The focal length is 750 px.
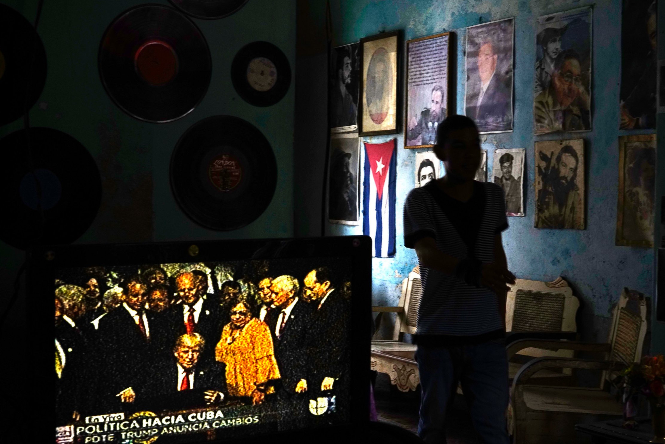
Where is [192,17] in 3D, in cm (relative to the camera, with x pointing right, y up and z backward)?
(-44, 64, -238)

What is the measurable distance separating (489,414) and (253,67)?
1.53 metres

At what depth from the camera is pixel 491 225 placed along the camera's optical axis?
2.91m

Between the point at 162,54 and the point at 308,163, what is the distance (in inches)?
218

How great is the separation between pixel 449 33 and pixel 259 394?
501 cm

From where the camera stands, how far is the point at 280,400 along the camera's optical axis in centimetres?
162

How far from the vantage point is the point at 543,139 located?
5384 millimetres

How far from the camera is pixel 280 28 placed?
2581 mm

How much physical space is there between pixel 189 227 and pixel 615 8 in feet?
12.1

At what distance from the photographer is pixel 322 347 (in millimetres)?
1666

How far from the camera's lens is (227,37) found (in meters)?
2.46

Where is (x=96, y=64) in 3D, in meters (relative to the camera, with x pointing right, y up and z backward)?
(-0.69, 0.46, -2.21)

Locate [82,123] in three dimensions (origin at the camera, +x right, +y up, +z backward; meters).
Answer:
(-0.72, 0.29, -2.19)

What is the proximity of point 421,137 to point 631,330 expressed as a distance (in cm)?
258

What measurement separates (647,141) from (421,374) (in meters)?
2.70

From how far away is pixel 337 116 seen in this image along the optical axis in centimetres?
739

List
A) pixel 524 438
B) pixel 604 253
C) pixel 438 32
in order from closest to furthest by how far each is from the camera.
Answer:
pixel 524 438, pixel 604 253, pixel 438 32

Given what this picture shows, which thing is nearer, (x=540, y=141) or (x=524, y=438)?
(x=524, y=438)

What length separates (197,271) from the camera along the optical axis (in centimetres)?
155

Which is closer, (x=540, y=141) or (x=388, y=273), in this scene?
(x=540, y=141)

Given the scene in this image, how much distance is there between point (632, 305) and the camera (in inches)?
181

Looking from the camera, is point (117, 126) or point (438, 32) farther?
point (438, 32)

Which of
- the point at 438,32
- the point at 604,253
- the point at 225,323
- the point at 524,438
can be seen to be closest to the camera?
the point at 225,323
